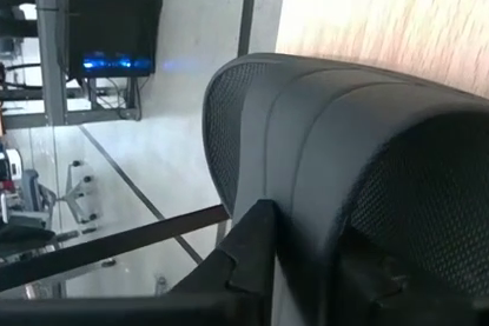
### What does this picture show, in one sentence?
It shows a sideways close-up of a dark item with mesh-textured parts beside a light wood-grain surface, in a room with a pale floor and wheeled chairs.

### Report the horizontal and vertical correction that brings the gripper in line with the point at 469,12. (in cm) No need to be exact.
Approximately 5 cm to the right and 6 cm up.

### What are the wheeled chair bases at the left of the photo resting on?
They are resting on the pale floor.

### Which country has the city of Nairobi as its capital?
Kenya

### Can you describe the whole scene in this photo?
The view is turned sideways, with a black and grey item with mesh-textured parts, possibly a chair back, close to the camera. Behind it is a pale, shiny floor with dark lines, and a light wood-grain surface is at the upper right. At the left are wheeled chair bases and a dark box with blue lights.

